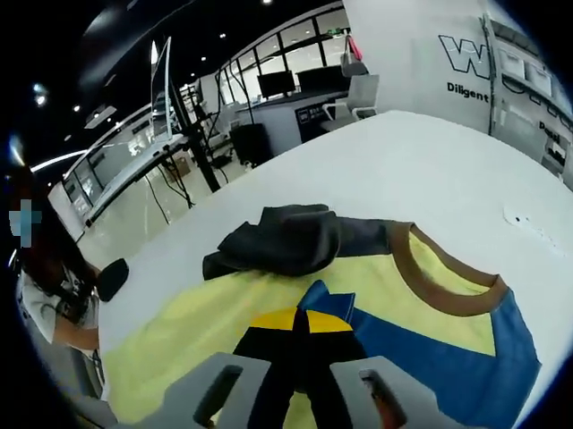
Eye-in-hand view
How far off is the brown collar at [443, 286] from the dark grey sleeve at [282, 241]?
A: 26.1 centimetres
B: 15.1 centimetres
B
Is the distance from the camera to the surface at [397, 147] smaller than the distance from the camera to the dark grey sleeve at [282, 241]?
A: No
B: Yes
A
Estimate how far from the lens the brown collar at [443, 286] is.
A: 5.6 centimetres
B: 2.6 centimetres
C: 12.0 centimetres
C
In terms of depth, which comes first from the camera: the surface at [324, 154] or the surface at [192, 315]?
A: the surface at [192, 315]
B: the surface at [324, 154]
A
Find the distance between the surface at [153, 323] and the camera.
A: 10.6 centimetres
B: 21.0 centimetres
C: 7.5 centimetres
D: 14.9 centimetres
D
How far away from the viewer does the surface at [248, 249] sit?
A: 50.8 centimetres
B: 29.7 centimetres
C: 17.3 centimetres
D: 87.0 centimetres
C
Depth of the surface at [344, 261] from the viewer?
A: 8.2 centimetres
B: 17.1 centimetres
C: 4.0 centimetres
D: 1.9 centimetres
B
